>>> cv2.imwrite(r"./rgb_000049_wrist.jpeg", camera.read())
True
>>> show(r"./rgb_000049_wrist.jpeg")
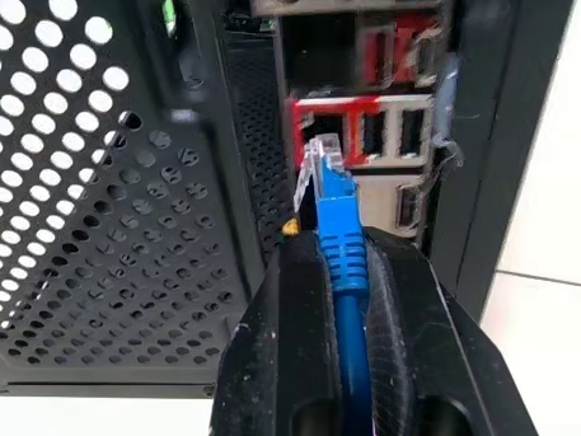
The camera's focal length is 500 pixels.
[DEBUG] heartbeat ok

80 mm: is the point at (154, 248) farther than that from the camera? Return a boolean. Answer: true
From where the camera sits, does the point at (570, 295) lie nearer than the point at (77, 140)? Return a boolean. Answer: false
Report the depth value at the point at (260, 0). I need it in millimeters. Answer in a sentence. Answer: From where the picture was taken, the point at (260, 0) is about 97 mm away.
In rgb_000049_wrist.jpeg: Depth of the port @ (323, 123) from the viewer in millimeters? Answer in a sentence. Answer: Seen from the camera, the port @ (323, 123) lies at a depth of 119 mm.
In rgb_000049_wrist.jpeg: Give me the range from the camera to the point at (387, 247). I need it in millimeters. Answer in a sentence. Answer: The estimated depth of the point at (387, 247) from the camera is 79 mm.
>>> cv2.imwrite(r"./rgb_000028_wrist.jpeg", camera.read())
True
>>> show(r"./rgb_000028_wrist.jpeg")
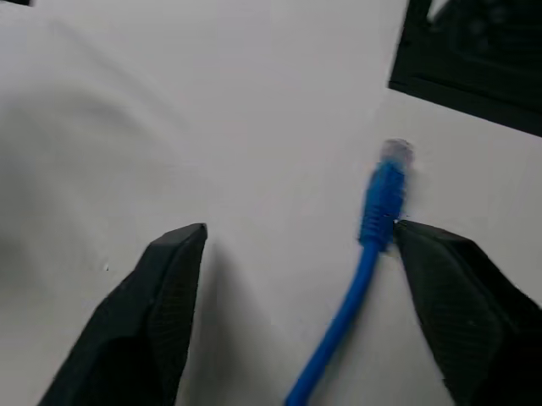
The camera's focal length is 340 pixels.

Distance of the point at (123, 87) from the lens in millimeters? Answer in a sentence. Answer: Relative to the camera, the point at (123, 87) sits at a depth of 186 mm.
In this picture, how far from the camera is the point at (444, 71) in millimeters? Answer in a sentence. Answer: From the lens, the point at (444, 71) is about 150 mm away.
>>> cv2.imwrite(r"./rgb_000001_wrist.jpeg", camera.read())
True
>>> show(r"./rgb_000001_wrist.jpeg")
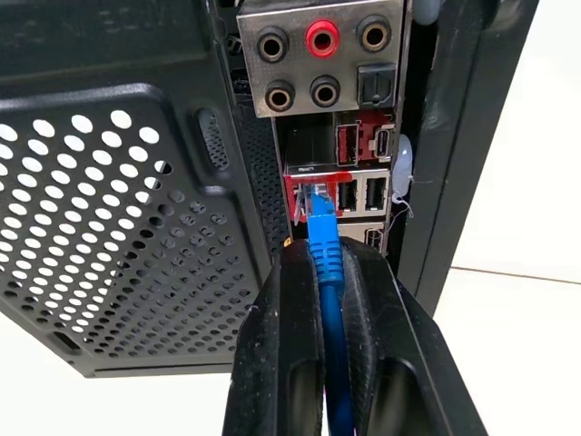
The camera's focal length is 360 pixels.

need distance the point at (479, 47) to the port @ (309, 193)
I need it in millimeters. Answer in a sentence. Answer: The 3D distance between the point at (479, 47) and the port @ (309, 193) comes to 60 mm.
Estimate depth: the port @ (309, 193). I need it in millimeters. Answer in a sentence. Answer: The port @ (309, 193) appears at a camera distance of 116 mm.
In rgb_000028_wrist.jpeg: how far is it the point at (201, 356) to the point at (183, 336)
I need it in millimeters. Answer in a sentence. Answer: The point at (201, 356) and the point at (183, 336) are 24 mm apart.
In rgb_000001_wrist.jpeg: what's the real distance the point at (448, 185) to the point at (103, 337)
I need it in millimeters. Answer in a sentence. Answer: A string stretched from the point at (448, 185) to the point at (103, 337) would measure 171 mm.
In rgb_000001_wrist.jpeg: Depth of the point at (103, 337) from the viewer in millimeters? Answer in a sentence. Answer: The picture puts the point at (103, 337) at a depth of 177 mm.
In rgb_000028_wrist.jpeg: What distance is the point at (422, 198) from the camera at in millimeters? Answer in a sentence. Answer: The range from the camera to the point at (422, 198) is 124 mm.
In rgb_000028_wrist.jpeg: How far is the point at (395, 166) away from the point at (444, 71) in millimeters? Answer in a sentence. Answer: The point at (444, 71) lies at a distance from the point at (395, 166) of about 59 mm.
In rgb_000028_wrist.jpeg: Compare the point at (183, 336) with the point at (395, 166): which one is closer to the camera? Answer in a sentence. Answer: From the camera's viewpoint, the closer of the point at (183, 336) and the point at (395, 166) is the point at (183, 336).
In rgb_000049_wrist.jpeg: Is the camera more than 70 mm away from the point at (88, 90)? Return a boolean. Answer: true
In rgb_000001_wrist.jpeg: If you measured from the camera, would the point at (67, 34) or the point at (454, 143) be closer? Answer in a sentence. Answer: Of the point at (67, 34) and the point at (454, 143), nearest the camera position is the point at (67, 34).
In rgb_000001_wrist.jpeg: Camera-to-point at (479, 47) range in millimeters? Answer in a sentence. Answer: From the look of it, the point at (479, 47) is 87 mm from the camera.
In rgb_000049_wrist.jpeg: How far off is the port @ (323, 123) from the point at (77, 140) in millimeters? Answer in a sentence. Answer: The direct distance between the point at (77, 140) and the port @ (323, 123) works out to 60 mm.
